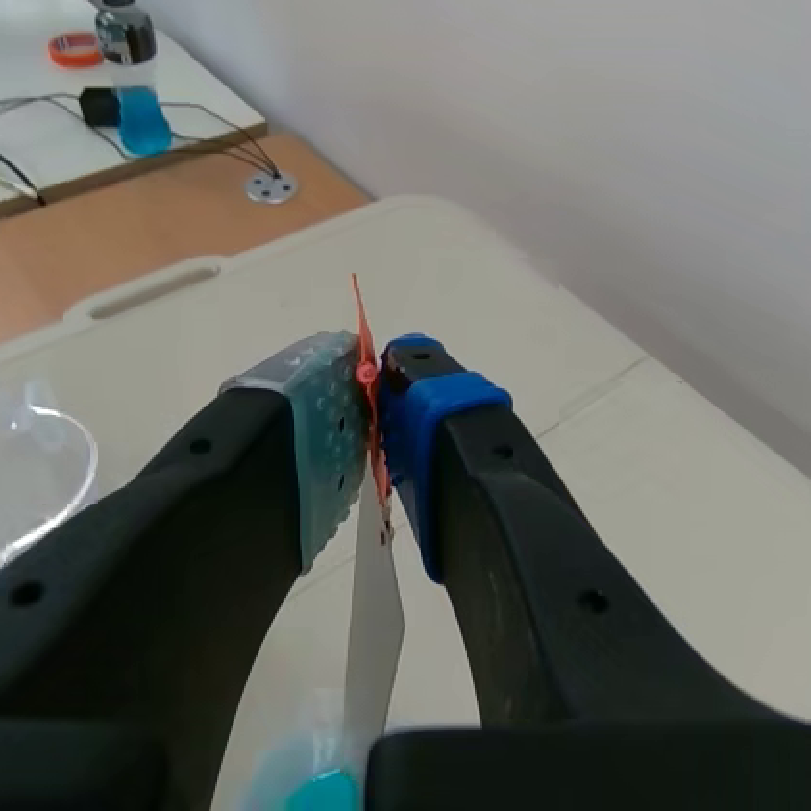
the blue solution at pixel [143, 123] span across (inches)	2.4
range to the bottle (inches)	36.2
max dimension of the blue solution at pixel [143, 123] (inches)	3.5
